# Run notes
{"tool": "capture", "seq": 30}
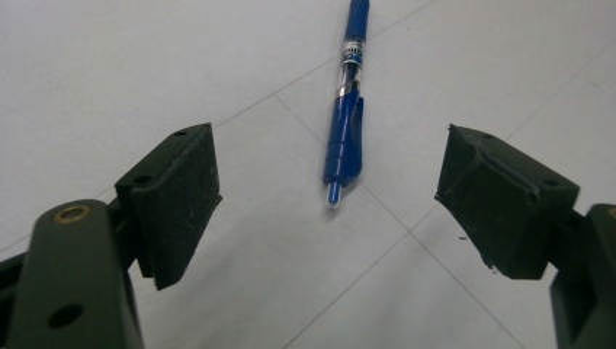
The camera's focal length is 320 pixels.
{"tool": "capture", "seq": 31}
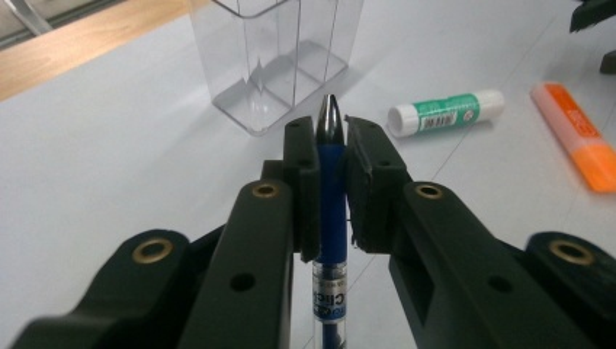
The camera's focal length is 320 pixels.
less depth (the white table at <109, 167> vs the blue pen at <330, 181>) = the blue pen
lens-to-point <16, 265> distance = 19 cm
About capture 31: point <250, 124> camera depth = 25 cm
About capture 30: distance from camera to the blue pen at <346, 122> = 14 cm
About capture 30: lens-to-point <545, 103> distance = 17 cm
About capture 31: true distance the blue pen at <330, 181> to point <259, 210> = 3 cm
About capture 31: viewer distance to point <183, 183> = 22 cm
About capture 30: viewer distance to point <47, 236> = 6 cm
